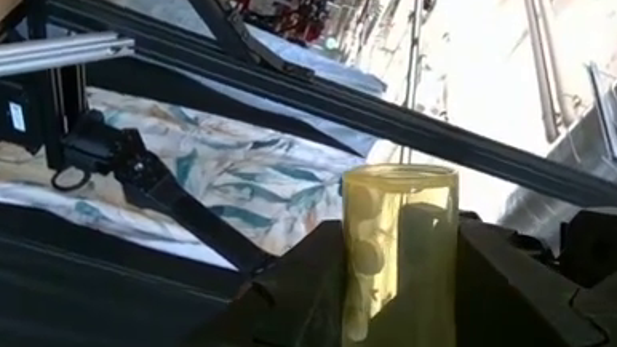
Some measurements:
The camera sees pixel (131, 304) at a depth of 229 cm.
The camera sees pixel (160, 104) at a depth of 305 cm.
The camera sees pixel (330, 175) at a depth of 312 cm.
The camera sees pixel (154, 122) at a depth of 298 cm.
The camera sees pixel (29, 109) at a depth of 65 cm.
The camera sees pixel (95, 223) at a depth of 244 cm.
